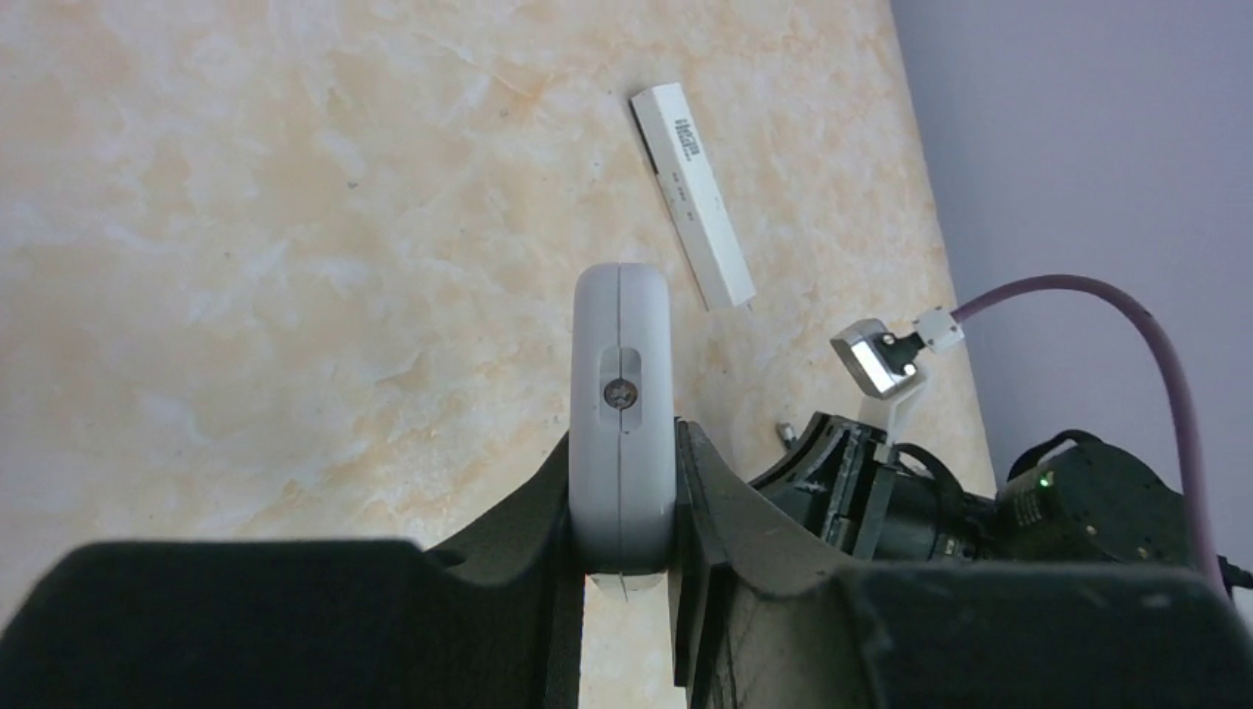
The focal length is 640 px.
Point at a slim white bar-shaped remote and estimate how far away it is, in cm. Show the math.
Pixel: (692, 197)
Edges: (652, 87), (733, 306)
Span in pixels = √((733 - 652)² + (306 - 87)²) = 233 px
Physical span ≈ 15.0 cm
Distance from the camera = focal length × physical span / span in pixels = 640 × 15.0 / 233 = 41.2 cm
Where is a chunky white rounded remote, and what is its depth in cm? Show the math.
Pixel: (621, 347)
Edges: (622, 263), (622, 575)
Span in pixels = 575 - 263 = 312 px
Physical span ≈ 5.1 cm
Distance from the camera = focal length × physical span / span in pixels = 640 × 5.1 / 312 = 10.5 cm
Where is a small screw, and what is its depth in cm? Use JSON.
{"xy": [621, 390], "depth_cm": 10.3}
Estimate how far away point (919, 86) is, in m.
0.77
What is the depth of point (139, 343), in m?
0.24
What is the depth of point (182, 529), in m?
0.24
